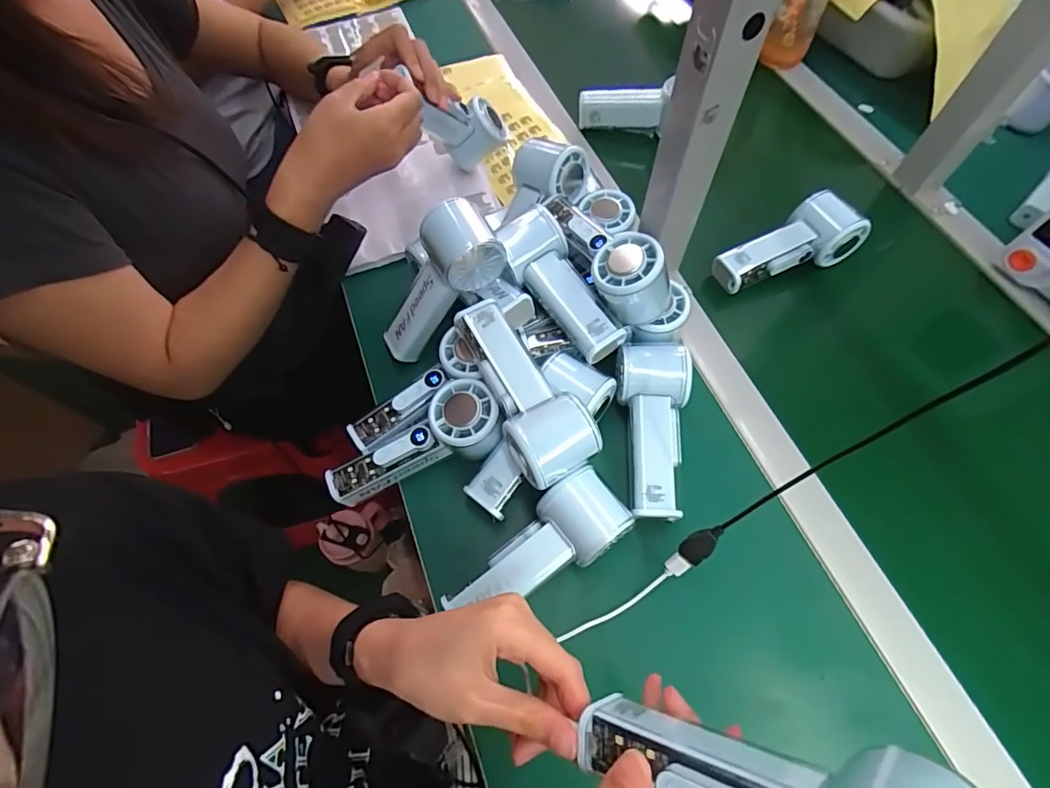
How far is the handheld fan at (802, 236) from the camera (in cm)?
51.9
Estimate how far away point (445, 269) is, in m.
0.418
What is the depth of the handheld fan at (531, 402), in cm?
39.9
